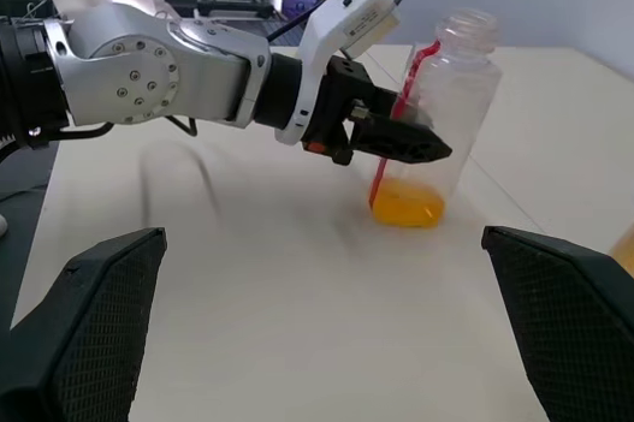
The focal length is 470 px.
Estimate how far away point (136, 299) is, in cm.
8.4
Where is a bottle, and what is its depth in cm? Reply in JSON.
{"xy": [454, 89], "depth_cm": 31.9}
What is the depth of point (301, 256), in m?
0.323
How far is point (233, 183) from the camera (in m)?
0.386
